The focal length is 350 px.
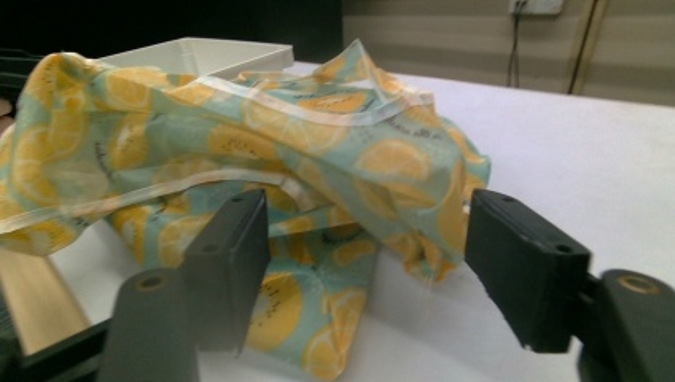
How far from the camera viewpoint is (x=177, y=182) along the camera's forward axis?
7.80 inches

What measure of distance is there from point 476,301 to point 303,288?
10.1cm

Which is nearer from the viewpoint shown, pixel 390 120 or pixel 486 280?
pixel 486 280

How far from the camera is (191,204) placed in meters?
0.199

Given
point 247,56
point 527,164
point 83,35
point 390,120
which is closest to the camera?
point 390,120

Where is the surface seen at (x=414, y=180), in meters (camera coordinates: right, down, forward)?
(0.035, -0.005, 0.155)

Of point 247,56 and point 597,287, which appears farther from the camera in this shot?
point 247,56

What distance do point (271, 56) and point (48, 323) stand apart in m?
0.348

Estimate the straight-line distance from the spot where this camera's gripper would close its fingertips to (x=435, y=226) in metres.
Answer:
0.059

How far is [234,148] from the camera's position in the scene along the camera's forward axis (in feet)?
0.601

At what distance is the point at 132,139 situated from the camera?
0.198 meters

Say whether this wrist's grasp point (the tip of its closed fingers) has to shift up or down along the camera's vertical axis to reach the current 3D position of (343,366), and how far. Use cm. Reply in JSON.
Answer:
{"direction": "down", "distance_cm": 7.5}

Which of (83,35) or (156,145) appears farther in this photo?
(83,35)

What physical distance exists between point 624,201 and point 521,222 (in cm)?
24.3

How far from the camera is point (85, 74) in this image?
0.192m

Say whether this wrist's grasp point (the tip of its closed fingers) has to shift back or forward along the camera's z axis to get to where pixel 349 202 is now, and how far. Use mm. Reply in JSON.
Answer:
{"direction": "forward", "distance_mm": 59}

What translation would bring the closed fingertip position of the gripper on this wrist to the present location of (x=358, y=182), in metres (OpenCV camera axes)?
(0.002, -0.013, 0.051)

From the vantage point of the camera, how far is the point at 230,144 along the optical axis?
18.3 cm

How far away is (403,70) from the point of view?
168.7 cm

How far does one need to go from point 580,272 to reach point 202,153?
0.177m

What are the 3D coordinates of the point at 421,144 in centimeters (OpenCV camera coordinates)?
(4.0, -2.3, 16.4)

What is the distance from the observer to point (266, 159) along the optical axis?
18.1cm

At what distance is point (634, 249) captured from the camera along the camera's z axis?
21.8 centimetres

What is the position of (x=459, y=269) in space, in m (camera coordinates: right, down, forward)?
(0.079, 0.050, 0.221)

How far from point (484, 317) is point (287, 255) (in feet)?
0.390

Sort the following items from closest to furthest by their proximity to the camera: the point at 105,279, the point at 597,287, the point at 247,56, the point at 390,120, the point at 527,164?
the point at 597,287
the point at 390,120
the point at 105,279
the point at 527,164
the point at 247,56

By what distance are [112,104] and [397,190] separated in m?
0.167
